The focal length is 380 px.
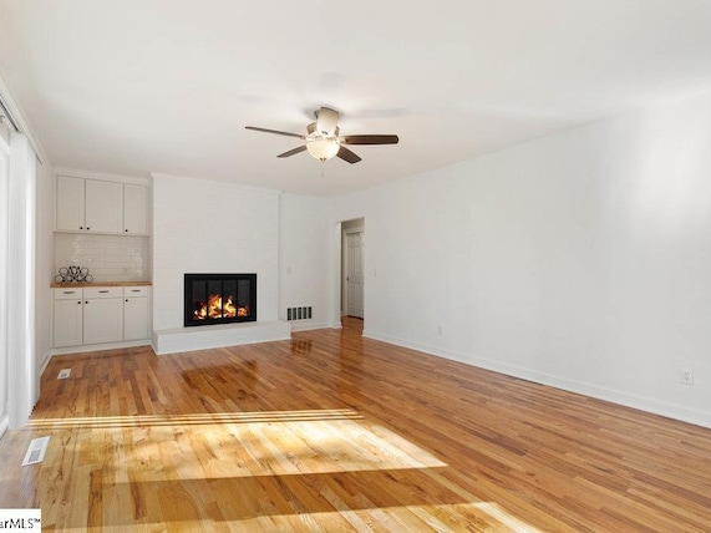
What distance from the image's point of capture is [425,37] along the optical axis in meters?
2.30

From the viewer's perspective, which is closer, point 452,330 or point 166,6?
point 166,6

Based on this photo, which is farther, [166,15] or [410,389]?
[410,389]

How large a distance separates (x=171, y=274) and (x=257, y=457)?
431 centimetres

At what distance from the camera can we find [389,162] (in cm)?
508

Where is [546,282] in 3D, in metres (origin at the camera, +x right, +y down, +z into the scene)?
(2.07, 0.17, 4.05)

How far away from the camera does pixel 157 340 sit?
17.9 feet

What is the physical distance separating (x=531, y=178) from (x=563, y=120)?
0.74 metres

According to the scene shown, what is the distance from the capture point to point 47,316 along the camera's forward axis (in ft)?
16.4

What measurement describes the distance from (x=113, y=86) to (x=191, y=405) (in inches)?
107

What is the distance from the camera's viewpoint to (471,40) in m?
2.31

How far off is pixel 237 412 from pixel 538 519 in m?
2.40

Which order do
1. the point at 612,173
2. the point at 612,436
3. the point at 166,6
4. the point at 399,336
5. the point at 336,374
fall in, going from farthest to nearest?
the point at 399,336 → the point at 336,374 → the point at 612,173 → the point at 612,436 → the point at 166,6

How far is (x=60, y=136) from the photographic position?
4164 millimetres

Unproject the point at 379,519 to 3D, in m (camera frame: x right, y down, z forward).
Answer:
(0.12, 1.26, 1.89)

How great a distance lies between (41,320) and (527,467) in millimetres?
4938

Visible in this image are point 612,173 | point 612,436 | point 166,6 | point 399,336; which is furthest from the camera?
point 399,336

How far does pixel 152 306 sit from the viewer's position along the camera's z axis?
5.92 metres

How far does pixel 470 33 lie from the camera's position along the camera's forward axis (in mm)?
2245

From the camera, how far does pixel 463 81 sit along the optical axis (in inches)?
112

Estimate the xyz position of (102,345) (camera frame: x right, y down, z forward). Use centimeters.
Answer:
(-372, 117, 570)

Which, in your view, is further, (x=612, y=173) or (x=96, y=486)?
(x=612, y=173)

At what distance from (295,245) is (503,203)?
166 inches
